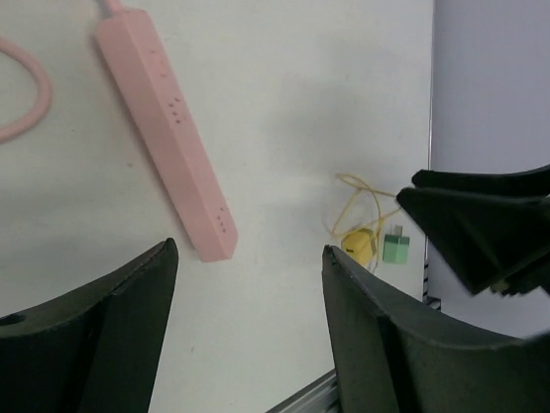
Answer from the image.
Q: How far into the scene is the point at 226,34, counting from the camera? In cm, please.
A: 36.0
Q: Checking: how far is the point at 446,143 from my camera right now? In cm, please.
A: 79.8
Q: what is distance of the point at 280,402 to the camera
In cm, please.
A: 46.3
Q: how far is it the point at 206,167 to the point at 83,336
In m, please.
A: 0.262
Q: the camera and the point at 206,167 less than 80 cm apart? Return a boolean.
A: True
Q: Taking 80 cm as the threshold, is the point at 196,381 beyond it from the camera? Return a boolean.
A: False
